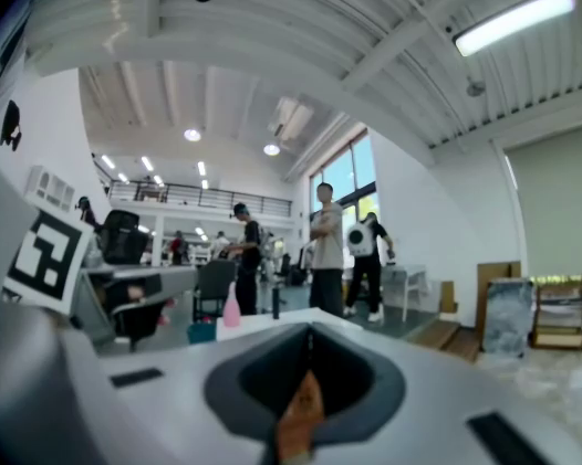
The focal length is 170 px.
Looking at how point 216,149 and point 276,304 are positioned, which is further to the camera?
point 216,149

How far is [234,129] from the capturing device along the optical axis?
21.045 feet

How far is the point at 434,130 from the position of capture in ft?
5.479

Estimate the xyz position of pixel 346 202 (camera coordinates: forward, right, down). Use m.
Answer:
(4.712, 1.653, -0.905)

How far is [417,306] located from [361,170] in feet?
12.386

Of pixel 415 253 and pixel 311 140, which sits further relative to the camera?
pixel 311 140

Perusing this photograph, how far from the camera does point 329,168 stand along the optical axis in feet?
19.519

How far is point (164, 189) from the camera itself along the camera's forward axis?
20.153 ft

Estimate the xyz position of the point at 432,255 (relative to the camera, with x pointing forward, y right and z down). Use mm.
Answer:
(2079, 2238, 358)

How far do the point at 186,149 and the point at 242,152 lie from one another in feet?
8.021

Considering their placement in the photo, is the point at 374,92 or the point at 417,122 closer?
the point at 374,92

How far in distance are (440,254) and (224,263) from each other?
3.011 m

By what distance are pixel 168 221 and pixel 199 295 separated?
259.07 inches

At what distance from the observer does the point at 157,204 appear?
18.477 feet

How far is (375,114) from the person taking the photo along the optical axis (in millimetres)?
1507

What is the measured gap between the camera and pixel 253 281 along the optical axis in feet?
7.647

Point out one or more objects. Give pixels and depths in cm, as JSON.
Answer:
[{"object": "bottle", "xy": [231, 308], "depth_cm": 73.4}]

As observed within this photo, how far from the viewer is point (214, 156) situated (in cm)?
658.8
